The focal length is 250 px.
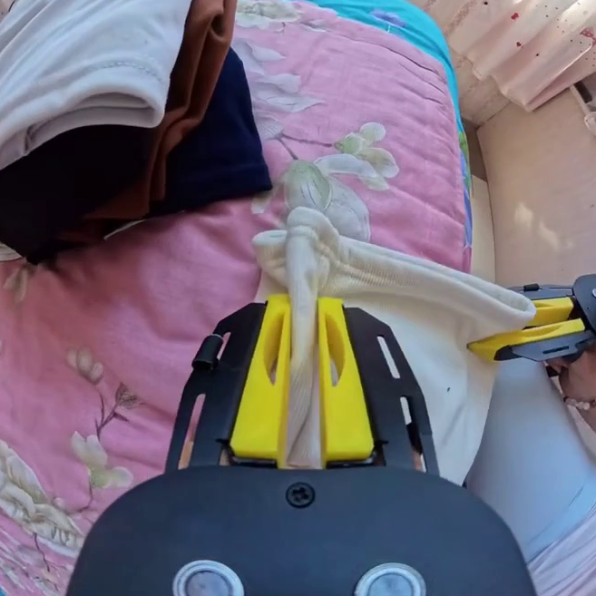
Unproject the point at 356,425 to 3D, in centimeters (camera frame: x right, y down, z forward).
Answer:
(1.6, 3.6, 6.6)

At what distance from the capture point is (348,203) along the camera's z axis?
0.132 metres

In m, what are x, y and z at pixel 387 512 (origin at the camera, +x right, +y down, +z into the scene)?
(0.019, 0.047, 0.041)

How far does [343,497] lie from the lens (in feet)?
0.149

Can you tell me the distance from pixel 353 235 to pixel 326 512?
0.387 feet

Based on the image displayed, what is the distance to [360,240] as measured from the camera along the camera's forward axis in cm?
12.8

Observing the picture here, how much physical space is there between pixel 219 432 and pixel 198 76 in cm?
16.7

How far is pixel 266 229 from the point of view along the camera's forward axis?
0.416 feet

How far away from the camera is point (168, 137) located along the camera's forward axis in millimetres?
106

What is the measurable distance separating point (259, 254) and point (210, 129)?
79mm

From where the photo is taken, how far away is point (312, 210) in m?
0.121

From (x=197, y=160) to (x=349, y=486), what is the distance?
0.495 ft

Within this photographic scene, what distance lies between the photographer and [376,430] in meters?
0.064

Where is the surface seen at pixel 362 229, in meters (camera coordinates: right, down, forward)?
(0.034, -0.037, 0.130)

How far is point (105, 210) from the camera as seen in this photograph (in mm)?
103

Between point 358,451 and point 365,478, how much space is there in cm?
1.1

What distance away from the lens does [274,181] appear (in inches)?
5.58
